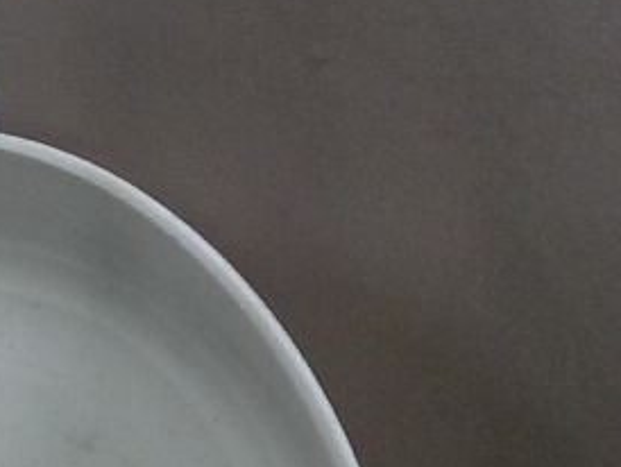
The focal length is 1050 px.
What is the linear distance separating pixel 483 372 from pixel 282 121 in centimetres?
6.1

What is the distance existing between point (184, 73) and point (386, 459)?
0.09 meters

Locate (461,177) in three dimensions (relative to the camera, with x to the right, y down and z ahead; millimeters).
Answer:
(27, -10, 188)

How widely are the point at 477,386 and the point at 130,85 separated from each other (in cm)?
9.3

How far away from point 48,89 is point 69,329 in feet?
0.17

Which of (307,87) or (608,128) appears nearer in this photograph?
(608,128)

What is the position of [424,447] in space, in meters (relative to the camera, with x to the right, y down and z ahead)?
(0.020, 0.037, 0.181)

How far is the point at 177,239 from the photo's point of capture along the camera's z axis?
17.6cm

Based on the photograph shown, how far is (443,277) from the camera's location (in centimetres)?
18.5

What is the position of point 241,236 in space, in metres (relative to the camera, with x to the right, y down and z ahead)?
(-0.013, 0.001, 0.200)

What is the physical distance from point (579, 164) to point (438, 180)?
24 millimetres

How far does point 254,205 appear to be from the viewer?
7.87 inches

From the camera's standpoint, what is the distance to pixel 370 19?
0.20 metres

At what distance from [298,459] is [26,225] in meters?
0.07

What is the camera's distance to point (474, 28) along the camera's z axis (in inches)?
7.55

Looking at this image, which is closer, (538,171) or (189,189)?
(538,171)

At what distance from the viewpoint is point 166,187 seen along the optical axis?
20.7 centimetres

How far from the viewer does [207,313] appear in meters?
0.18

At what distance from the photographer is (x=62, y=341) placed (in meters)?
0.20

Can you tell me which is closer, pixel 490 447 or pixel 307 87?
pixel 490 447

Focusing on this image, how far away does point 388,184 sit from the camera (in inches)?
7.56
